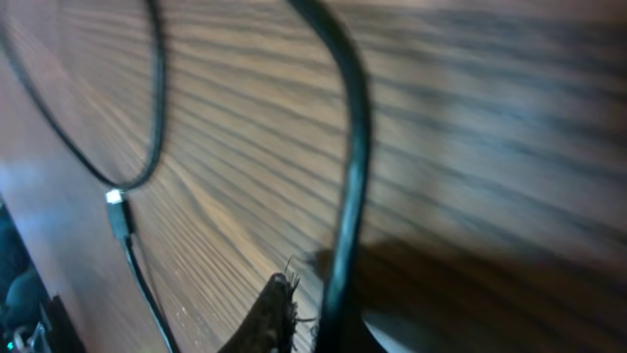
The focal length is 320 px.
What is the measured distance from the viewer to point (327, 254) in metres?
0.100

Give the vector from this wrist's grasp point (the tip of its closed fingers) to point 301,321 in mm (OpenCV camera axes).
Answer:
(-3, 18, 19)

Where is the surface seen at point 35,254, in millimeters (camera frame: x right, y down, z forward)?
(-436, 126, 499)

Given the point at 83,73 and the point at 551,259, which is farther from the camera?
the point at 83,73

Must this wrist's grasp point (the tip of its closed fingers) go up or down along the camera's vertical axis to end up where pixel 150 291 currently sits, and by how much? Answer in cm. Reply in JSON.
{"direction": "down", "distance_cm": 4.1}

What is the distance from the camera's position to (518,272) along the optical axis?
6.7 cm

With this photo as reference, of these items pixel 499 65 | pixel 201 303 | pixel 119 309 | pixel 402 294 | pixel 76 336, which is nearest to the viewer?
pixel 499 65

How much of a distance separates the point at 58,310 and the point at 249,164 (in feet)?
1.652

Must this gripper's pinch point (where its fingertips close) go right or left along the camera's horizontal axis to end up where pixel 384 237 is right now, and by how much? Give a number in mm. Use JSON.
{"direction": "right", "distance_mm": 20}

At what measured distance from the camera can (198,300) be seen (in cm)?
16.4

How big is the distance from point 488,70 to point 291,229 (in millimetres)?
73

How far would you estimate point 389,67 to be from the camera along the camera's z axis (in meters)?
0.076

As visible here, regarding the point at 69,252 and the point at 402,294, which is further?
the point at 69,252

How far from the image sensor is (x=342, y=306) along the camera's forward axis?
73 mm

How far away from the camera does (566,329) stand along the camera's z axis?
0.063 meters

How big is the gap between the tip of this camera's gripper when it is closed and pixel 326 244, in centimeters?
1.5

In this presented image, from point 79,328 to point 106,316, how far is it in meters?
0.152

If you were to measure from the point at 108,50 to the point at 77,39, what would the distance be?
46 mm

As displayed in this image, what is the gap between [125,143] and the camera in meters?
0.182

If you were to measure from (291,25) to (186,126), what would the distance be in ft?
0.230

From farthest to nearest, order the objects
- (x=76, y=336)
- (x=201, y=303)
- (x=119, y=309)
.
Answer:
(x=76, y=336) > (x=119, y=309) > (x=201, y=303)

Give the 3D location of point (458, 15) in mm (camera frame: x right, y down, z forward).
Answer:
(30, -33, 65)

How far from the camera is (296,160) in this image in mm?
101

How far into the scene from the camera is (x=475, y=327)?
0.244 ft

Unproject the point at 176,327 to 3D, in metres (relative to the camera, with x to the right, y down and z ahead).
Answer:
(-0.080, 0.092, 0.190)

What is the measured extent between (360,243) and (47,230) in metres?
0.455

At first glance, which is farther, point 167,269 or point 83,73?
point 83,73
